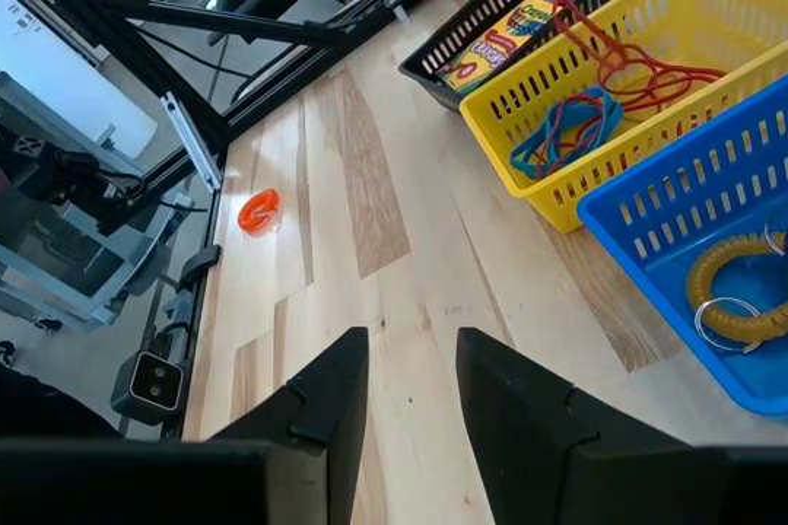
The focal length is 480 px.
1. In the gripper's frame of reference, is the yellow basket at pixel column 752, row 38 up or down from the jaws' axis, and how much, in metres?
Up by 0.08 m
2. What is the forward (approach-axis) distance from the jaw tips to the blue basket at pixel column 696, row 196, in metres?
0.12 m
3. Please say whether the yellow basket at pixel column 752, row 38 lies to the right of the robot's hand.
Yes
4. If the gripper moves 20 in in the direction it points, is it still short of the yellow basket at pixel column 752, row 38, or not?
No
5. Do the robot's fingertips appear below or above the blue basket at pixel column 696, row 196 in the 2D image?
Below
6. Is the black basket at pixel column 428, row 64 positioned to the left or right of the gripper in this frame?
Right
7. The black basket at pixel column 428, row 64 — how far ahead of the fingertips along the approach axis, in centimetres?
35 cm
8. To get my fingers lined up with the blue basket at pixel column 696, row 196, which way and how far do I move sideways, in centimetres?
Right by 14 cm
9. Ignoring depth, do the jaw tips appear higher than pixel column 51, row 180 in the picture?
No
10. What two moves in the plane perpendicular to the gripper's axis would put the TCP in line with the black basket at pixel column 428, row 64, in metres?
Right by 0.04 m / up by 0.07 m
